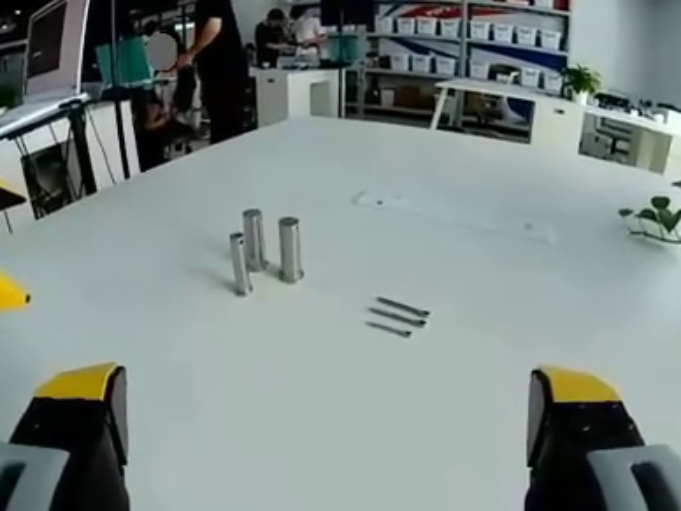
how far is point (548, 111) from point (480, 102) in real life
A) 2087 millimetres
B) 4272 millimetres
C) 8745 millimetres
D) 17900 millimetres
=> A
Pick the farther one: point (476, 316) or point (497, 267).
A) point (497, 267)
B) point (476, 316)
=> A
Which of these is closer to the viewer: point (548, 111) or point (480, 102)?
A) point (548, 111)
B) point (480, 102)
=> A
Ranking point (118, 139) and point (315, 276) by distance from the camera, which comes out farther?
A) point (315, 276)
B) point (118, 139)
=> B
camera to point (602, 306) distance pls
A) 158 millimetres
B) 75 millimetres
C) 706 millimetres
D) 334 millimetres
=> D
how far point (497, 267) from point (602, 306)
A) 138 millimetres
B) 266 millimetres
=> A
